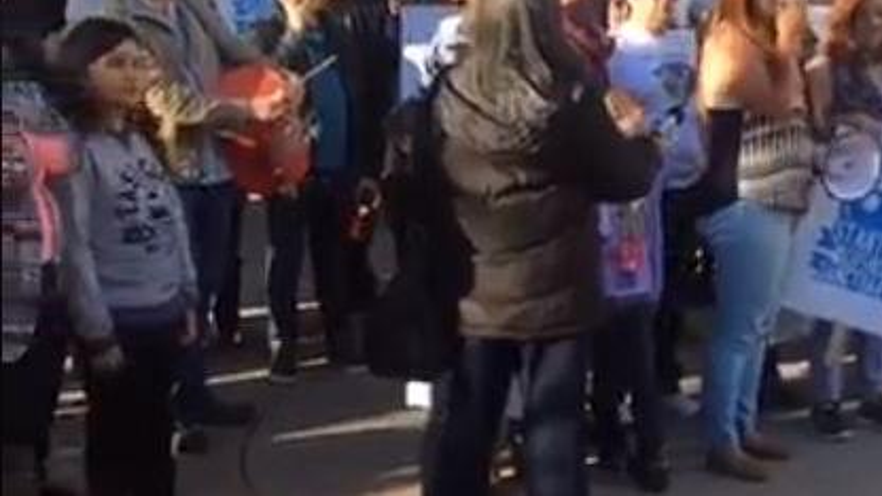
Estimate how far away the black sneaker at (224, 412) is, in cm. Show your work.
Opposite edges: (200, 412), (255, 412)
Actual size across the line of sight: about 20.3 cm
Size in pixels = 255 - 200 = 55 px
Focal length: about 1870 px
Depth = focal length * actual size / size in pixels = 1870 * 20.3 / 55 = 690.2 cm
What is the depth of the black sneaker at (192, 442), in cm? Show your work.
Opposite edges: (172, 440), (208, 440)
Actual size across the line of sight: about 12.6 cm
Size in pixels = 208 - 172 = 36 px
Depth = focal length * actual size / size in pixels = 1870 * 12.6 / 36 = 654.5 cm
